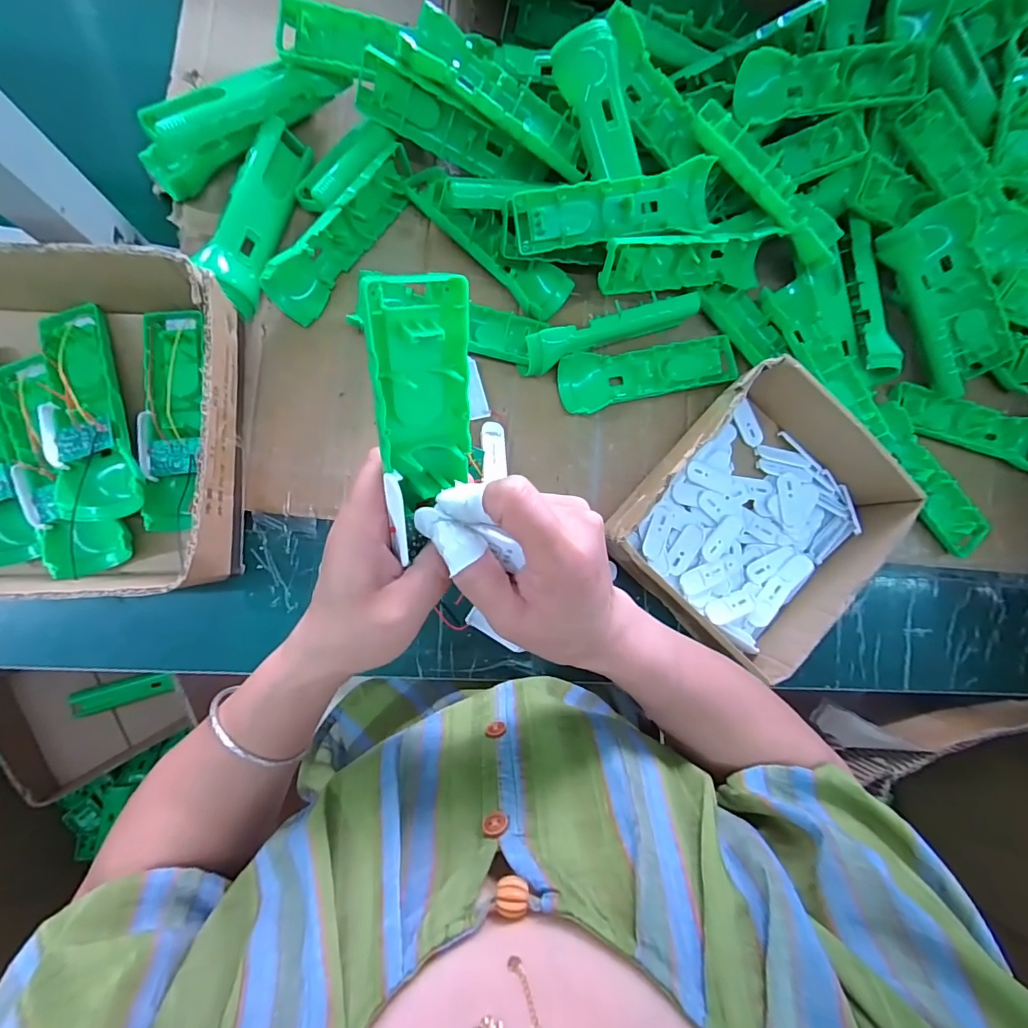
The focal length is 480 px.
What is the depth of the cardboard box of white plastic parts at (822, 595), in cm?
39.8
